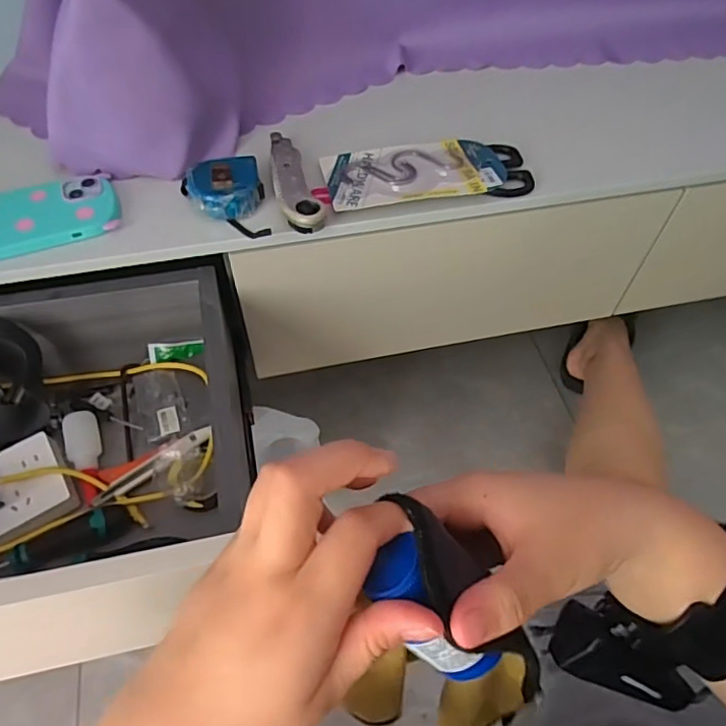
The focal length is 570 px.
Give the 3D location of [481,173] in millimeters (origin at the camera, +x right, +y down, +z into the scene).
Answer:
(119, -191, 571)

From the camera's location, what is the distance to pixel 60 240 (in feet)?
1.681

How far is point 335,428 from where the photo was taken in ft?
3.165

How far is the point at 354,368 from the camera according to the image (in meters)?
0.989

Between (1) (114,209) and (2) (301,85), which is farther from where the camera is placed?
(2) (301,85)

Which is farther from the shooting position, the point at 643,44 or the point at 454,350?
the point at 454,350

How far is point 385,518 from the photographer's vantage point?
0.219 metres

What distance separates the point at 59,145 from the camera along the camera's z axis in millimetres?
559

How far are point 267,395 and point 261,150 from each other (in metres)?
0.446

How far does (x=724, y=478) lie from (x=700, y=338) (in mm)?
400

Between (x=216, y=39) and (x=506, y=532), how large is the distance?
523mm

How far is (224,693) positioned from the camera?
193mm

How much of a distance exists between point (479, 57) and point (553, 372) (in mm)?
531

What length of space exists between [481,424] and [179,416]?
55.4 cm

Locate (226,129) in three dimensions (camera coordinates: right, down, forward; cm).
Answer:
(-14.1, -24.1, 58.5)

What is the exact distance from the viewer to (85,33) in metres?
0.459

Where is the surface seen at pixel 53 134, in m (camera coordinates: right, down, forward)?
(-0.301, -0.222, 0.551)

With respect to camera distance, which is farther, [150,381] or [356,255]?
[356,255]

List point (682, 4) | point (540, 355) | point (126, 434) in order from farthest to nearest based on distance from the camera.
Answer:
point (540, 355) → point (682, 4) → point (126, 434)

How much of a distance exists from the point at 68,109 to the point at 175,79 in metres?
0.105

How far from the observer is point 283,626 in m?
0.198

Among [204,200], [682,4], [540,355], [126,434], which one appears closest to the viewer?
[204,200]

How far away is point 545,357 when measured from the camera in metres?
1.021
